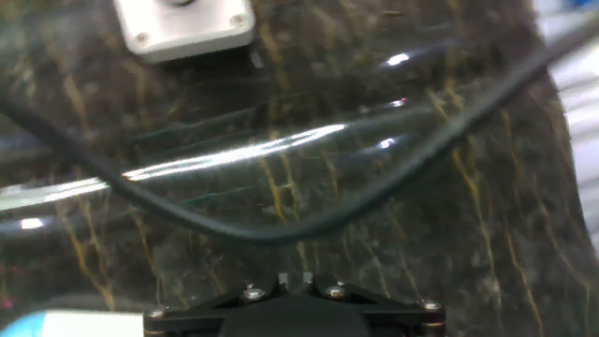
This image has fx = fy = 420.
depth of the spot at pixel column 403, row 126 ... 32 centimetres
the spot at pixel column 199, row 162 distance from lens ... 31 centimetres
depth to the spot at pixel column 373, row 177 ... 32 centimetres
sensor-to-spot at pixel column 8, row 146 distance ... 30 centimetres
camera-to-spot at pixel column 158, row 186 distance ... 31 centimetres
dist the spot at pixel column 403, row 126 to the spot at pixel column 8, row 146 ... 29 centimetres
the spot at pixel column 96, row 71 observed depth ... 30 centimetres
